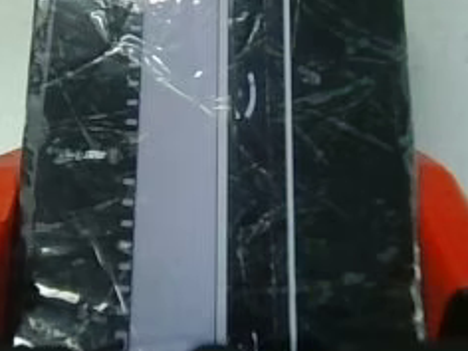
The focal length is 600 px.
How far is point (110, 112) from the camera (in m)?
0.104
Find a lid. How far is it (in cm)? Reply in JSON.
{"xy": [211, 34], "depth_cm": 10.6}
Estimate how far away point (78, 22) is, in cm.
10.9
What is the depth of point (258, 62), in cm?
10.4
